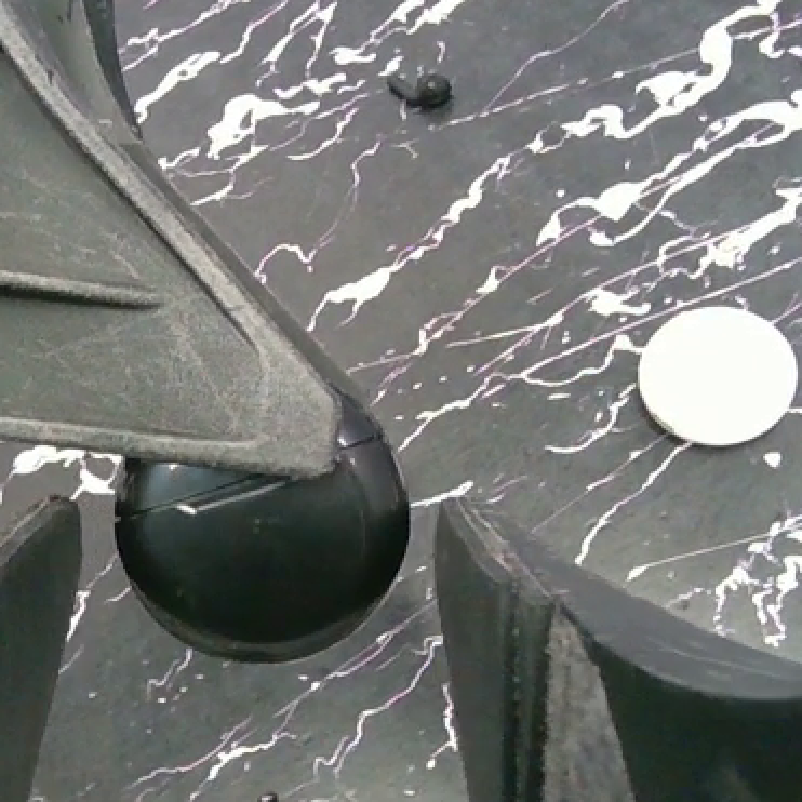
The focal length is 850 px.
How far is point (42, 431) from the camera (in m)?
0.13
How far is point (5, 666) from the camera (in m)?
0.11
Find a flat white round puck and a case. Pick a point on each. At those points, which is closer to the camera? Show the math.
Flat white round puck: at (718, 372), depth: about 29.1 cm
Case: at (262, 560), depth: about 13.3 cm
Compare the depths: 13.3 < 29.1
Answer: case
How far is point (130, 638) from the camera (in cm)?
33.0
